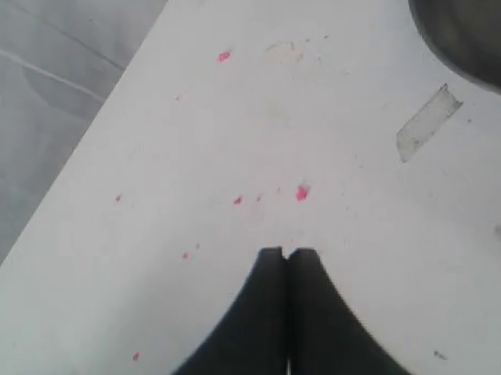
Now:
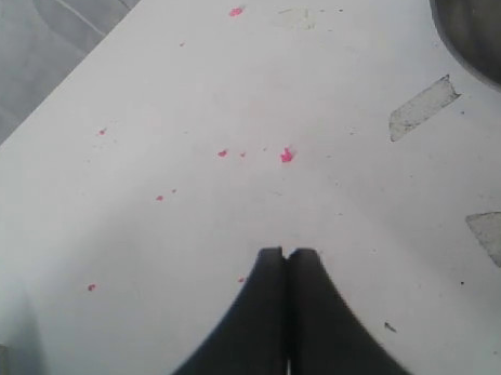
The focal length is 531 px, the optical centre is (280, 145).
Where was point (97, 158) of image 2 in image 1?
[117, 227]
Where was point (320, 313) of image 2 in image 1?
on the gripper
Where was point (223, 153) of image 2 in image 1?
[238, 201]
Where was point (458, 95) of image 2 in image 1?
[460, 104]
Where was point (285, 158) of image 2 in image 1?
[299, 196]
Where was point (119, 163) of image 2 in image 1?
[139, 229]
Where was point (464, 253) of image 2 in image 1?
[500, 267]
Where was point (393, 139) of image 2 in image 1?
[404, 160]
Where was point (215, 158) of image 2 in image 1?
[231, 207]
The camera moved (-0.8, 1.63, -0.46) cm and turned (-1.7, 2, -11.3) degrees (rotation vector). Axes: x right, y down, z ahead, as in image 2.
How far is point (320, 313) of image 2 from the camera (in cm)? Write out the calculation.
Match in image 1: it moves with the camera, so can't triangulate
Depth ≈ 8.7 cm
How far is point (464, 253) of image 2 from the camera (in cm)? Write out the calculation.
Match in image 1: (500, 267)
Lens distortion: small
Corrected for the turn = (500, 267) rotated by (1.7, -2, 11.3) degrees = (451, 287)
Shift in y = 287 - 253 = 34 px
Pixels from centre = 287 - 145 = 142 px
Depth = (focal length · move down - pixels from centre · move ahead) / shift = (531 · 1.63 - 142 · (-0.46)) / 34 = (865.53 - (-65.32)) / 34 = 930.85 / 34 = 27.4 cm
